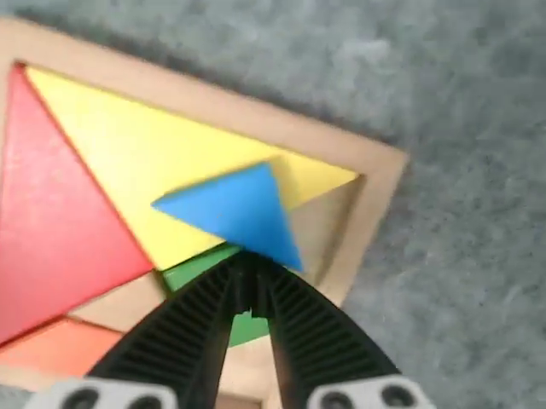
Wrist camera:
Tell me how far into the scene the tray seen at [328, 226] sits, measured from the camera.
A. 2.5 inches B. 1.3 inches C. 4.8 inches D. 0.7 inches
C. 4.8 inches
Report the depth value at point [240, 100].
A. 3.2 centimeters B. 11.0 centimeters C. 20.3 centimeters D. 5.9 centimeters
B. 11.0 centimeters
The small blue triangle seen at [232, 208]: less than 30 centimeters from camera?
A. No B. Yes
B. Yes
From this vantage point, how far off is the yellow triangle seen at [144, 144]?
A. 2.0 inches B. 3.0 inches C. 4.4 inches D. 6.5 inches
C. 4.4 inches
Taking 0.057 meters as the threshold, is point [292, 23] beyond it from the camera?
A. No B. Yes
B. Yes
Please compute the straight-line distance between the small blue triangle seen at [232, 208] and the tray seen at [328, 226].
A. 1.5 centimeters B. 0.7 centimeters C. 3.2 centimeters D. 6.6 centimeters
C. 3.2 centimeters
